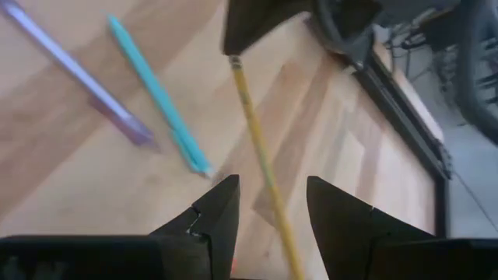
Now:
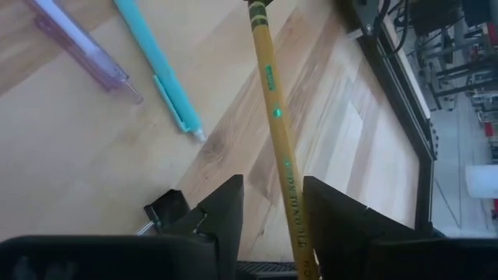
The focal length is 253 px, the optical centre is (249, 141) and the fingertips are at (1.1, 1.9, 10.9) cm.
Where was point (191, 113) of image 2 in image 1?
[202, 156]
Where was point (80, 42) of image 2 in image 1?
[118, 112]
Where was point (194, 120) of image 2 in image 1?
[204, 161]
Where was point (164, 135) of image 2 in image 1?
[180, 178]
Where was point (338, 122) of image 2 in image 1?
[337, 150]
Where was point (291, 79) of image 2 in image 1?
[288, 118]
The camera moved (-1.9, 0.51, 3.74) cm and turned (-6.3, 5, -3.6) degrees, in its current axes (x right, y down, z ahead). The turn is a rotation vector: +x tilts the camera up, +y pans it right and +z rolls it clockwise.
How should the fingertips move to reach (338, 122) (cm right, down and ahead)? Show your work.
In image 1: (337, 150)
Lens distortion: small
Without the rotation = (337, 150) rotated by (6.3, -5, 3.6) degrees = (313, 127)
Shift in x = 313 - 338 = -25 px
Pixels from centre = 313 - 249 = 64 px
Depth = (focal length × move right - pixels from centre × move ahead) / shift = (253 × (-1.9) - 64 × 3.74) / (-25) = (-480.7 - 239.36) / (-25) = -720.06 / (-25) = 28.8 cm
Right of the camera = (x - centre x) × depth / focal length = (338 - 249) × 28.8 / 253 = 10.1 cm
Down from the camera = (y - centre y) × depth / focal length = (122 - 141) × 28.8 / 253 = -2.2 cm
Offset = (right, down, depth) - fingertips = (10.1, -2.2, 28.8) - (1.1, 1.9, 10.9) = (9.0, -4.1, 17.9) cm
Is that point where the fingertips would close? no
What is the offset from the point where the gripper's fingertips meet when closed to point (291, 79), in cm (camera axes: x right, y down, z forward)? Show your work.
In image 1: (288, 118)
Lens distortion: small
Without the rotation = (288, 118) rotated by (6.3, -5, 3.6) degrees = (268, 92)
Shift in x = 268 - 291 = -23 px
Pixels from centre = 268 - 249 = 19 px
Depth = (focal length × move right - pixels from centre × move ahead) / shift = (253 × (-1.9) - 19 × 3.74) / (-23) = (-480.7 - 71.06) / (-23) = -551.76 / (-23) = 24.0 cm
Right of the camera = (x - centre x) × depth / focal length = (291 - 249) × 24.0 / 253 = 4.0 cm
Down from the camera = (y - centre y) × depth / focal length = (79 - 141) × 24.0 / 253 = -5.9 cm
Offset = (right, down, depth) - fingertips = (4.0, -5.9, 24.0) - (1.1, 1.9, 10.9) = (2.9, -7.8, 13.1) cm
Is that point where the fingertips would close? no
